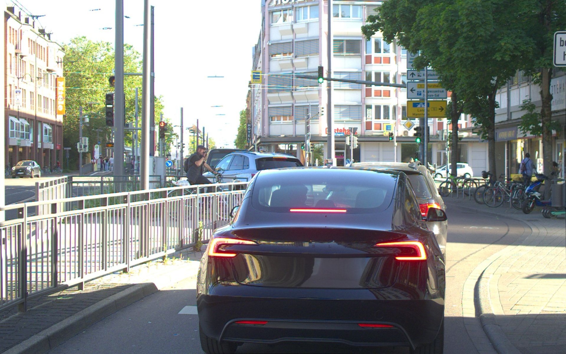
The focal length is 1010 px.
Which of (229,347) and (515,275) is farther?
(515,275)

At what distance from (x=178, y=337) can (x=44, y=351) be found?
145 centimetres

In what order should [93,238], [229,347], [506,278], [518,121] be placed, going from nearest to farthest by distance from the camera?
[229,347] < [93,238] < [506,278] < [518,121]

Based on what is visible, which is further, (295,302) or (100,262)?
(100,262)

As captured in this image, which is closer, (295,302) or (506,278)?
(295,302)

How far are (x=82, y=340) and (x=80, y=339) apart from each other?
0.12 ft

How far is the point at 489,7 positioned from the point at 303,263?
21.4m

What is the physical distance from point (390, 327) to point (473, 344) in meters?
1.92

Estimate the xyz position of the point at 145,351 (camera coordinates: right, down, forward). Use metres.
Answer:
(-1.08, 1.40, 8.02)

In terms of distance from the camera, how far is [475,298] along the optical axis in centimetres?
1106

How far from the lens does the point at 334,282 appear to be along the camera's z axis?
6825 millimetres

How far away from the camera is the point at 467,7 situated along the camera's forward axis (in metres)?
28.3

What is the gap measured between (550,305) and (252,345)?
4.65 meters

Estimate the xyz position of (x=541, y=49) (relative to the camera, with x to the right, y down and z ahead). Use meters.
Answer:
(7.10, -3.36, 27.48)

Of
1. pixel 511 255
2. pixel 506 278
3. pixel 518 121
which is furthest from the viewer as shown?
pixel 518 121

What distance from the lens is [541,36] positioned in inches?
1131

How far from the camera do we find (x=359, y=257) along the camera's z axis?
266 inches

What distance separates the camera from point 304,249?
6.94 m

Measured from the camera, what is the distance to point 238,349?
7.65m

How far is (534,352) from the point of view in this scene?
7.94 metres

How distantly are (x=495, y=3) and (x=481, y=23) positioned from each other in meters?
0.67

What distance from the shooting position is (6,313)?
326 inches

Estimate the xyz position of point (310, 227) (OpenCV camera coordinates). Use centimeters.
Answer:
(20, 37, 693)
